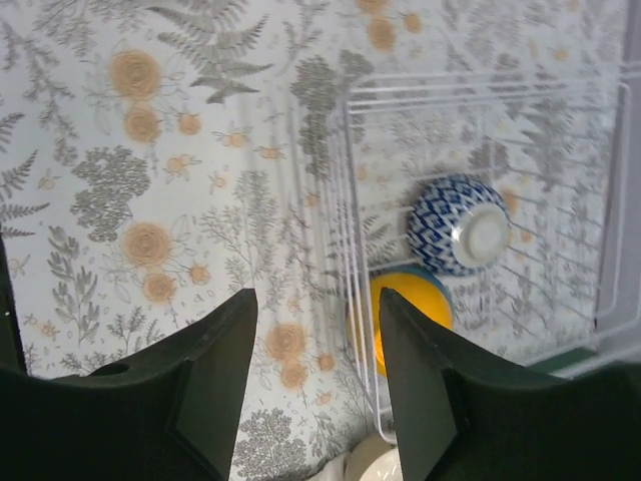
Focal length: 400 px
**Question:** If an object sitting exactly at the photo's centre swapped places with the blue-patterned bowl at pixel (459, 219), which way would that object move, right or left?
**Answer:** right

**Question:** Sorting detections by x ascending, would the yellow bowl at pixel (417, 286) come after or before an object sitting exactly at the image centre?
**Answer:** after

